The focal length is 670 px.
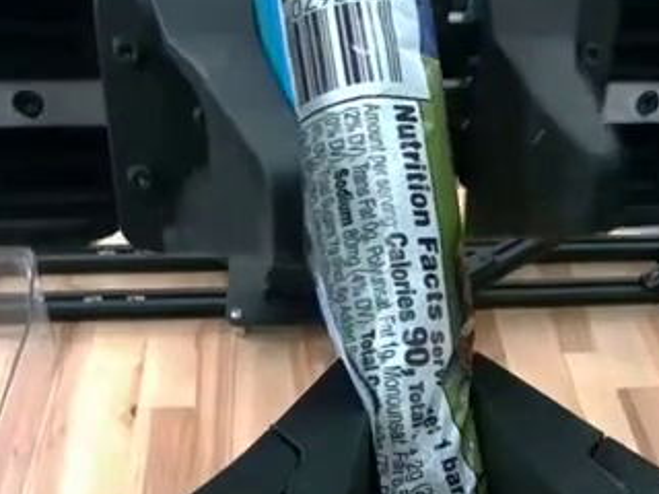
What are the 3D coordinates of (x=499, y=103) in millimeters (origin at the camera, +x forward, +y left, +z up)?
(118, -30, 25)

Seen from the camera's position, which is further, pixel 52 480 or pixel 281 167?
pixel 52 480

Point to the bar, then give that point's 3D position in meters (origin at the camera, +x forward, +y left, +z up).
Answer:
[361,202], at (0.081, -0.004, 0.005)

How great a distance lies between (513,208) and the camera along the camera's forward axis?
0.12m

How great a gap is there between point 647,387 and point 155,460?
421mm

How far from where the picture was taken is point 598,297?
0.63 metres

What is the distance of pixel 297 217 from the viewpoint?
0.09 metres

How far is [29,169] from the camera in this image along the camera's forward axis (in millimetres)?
169

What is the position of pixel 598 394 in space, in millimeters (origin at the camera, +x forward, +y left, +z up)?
(563, -234, -128)

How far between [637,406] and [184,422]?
38.3cm

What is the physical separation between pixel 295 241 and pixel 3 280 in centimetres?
60.8

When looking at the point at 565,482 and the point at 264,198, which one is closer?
the point at 565,482

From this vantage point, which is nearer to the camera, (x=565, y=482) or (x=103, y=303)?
(x=565, y=482)

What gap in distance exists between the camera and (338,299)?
0.08 m

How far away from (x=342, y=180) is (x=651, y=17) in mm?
132

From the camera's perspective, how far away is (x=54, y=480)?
506mm

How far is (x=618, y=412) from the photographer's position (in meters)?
0.55

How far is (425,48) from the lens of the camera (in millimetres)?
85
